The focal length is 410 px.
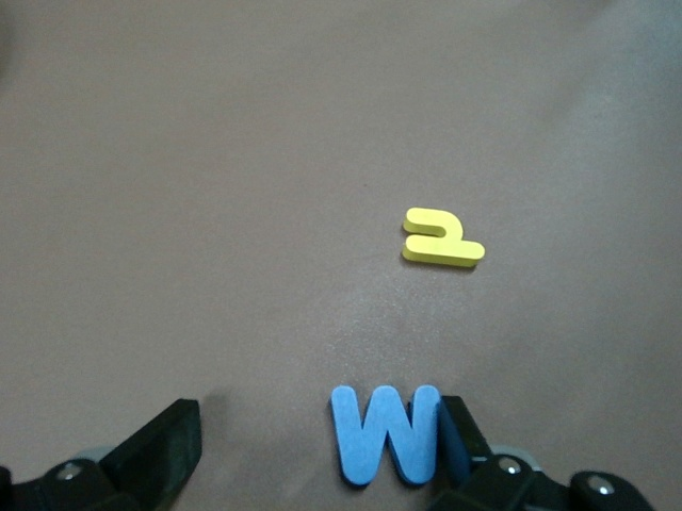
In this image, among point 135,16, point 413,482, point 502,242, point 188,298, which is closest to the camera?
point 413,482

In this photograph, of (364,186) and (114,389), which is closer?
(114,389)

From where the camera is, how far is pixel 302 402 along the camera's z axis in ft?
0.488

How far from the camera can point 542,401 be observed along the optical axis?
6.03 inches

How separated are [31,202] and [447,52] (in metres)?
0.233

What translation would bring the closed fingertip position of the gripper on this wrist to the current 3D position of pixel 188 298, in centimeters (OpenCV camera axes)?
(-5.2, -4.7, 0.1)

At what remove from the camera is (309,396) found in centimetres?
15.0

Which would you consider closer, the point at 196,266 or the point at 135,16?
the point at 196,266

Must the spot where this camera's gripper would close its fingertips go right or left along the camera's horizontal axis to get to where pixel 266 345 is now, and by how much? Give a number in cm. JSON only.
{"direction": "left", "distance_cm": 1.9}

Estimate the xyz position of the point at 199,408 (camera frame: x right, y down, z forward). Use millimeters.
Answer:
(-51, 53, 146)

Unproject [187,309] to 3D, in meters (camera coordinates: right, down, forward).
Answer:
(-0.062, 0.020, 0.163)

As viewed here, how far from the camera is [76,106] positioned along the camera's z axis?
21.1cm

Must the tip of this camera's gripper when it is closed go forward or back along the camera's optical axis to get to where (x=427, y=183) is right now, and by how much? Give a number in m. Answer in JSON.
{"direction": "forward", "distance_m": 0.035}

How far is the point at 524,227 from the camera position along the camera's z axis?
19.0 centimetres

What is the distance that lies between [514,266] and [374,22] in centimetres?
17.9

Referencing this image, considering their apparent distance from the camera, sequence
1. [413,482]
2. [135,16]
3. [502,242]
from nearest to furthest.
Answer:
1. [413,482]
2. [502,242]
3. [135,16]

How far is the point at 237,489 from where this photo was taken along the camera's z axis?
5.31 inches

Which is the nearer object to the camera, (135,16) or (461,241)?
(461,241)

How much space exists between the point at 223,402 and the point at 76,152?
0.469 ft

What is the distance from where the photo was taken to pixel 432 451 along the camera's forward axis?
5.41 inches

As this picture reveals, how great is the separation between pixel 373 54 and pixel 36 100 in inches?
7.20

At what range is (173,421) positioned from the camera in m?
0.129

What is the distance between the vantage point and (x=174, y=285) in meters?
0.168

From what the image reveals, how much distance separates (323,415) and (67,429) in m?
0.088

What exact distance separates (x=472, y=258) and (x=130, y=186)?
157 millimetres

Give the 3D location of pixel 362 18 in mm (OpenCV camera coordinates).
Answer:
(12, -152, 258)

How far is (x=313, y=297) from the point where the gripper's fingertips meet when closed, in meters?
0.047
